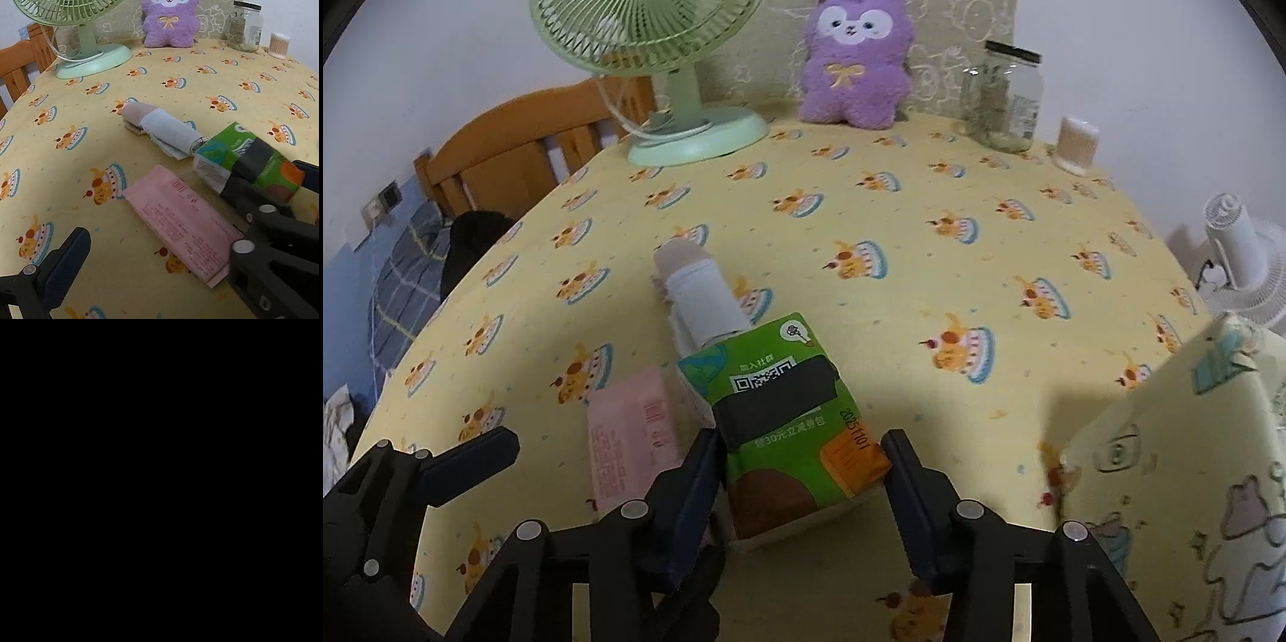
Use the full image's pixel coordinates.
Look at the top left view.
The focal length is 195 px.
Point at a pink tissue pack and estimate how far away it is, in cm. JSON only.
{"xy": [183, 228], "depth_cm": 11.8}
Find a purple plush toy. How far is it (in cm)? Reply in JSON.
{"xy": [170, 14], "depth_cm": 33.0}
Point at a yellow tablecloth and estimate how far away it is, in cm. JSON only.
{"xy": [73, 174], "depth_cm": 15.8}
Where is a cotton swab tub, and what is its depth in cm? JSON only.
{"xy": [279, 45], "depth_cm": 37.7}
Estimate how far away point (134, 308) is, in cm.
9.4
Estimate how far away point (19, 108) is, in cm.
25.0
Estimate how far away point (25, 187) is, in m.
0.149
